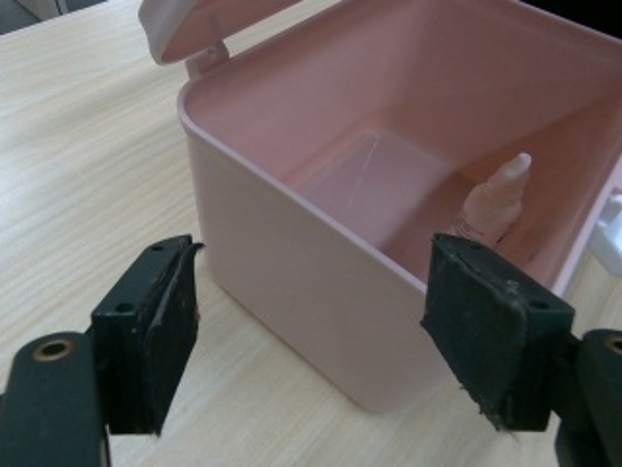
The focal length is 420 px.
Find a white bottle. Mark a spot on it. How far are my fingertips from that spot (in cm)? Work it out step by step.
Where the fingertips would meet: pixel (315, 261), depth ≈ 11.4 cm
White bottle: pixel (492, 207), depth ≈ 25.1 cm
Forward = object depth − fingertip depth = 25.1 − 11.4 = 13.7 cm
Right of the fingertips ≈ 11.7 cm
Down from the fingertips ≈ -2.3 cm
Total distance = √(forward² + right² + down²) = √(13.7² + 11.7² + (-2.3)²) = 18.2 cm
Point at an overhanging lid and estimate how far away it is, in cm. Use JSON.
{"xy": [187, 24], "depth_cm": 16.1}
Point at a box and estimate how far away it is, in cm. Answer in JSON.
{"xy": [350, 123], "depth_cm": 32.1}
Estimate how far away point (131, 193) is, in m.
0.303
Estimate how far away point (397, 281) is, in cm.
13.2
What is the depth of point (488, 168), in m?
0.316
